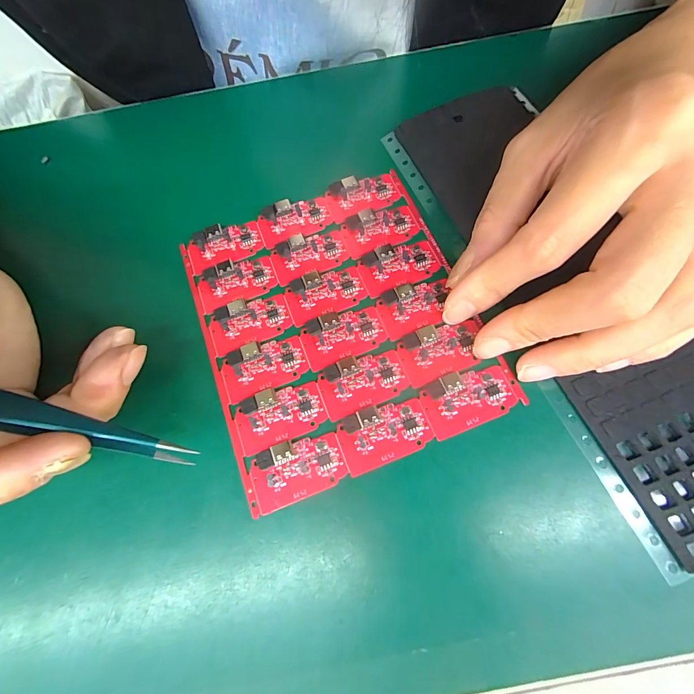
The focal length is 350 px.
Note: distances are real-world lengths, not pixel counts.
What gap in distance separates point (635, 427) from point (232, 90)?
0.28 meters

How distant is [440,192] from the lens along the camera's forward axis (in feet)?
0.56

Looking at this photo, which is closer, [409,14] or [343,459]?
[343,459]

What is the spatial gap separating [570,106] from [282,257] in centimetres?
12.8

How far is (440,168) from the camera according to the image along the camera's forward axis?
0.17m

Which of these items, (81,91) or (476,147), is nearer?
(476,147)

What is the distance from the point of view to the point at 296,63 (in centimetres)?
20.3

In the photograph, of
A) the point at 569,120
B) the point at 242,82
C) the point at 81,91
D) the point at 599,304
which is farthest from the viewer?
the point at 81,91

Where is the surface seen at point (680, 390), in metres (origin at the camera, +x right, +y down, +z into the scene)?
(0.124, 0.016, 0.129)

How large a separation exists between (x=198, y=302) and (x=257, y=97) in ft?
0.49

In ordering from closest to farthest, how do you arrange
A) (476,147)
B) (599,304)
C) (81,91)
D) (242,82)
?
(599,304), (476,147), (242,82), (81,91)

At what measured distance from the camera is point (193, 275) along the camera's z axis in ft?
0.55

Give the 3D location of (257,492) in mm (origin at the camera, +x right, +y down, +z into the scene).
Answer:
(-34, 55, 131)

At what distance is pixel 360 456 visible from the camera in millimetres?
133

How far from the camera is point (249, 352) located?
14.9 centimetres

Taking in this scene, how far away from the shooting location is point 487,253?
0.451ft

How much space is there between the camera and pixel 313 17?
176 millimetres

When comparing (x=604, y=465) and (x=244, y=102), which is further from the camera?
(x=244, y=102)

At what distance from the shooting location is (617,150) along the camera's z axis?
3.89 inches

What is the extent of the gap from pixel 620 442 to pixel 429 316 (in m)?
0.08

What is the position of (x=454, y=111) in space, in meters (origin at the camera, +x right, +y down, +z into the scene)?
(0.056, -0.122, 0.180)

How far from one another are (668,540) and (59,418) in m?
0.20

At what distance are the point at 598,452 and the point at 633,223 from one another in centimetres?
8.0
